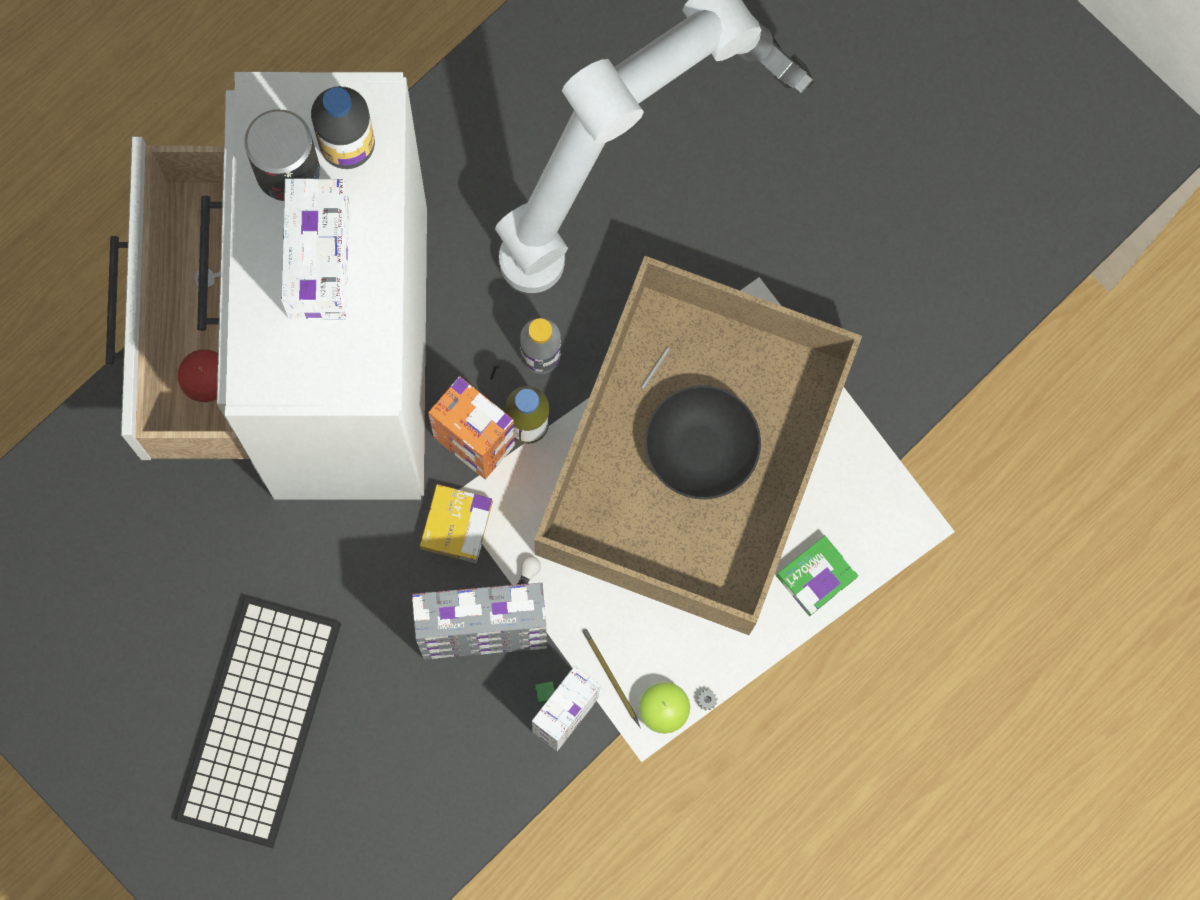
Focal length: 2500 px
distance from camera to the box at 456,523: 3.26 metres.
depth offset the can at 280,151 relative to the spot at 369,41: -1.49 metres.
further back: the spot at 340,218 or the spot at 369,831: The spot at 369,831.
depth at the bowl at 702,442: 3.31 metres.
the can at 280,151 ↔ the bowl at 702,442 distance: 0.81 metres.
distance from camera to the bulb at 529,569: 3.25 metres.
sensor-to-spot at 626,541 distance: 3.28 metres.
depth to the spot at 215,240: 3.17 metres.
